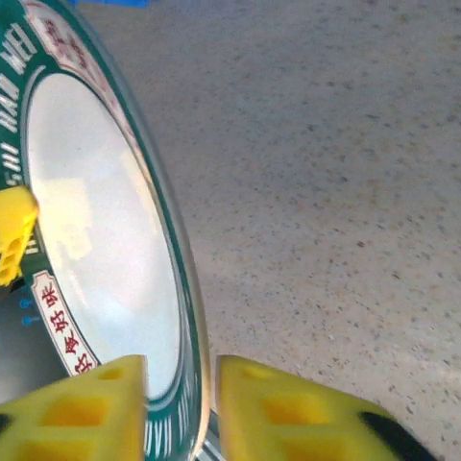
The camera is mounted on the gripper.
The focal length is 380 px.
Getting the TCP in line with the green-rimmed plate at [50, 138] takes 58 millimetres left and 37 millimetres up.
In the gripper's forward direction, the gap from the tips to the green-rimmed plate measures 100 millimetres.
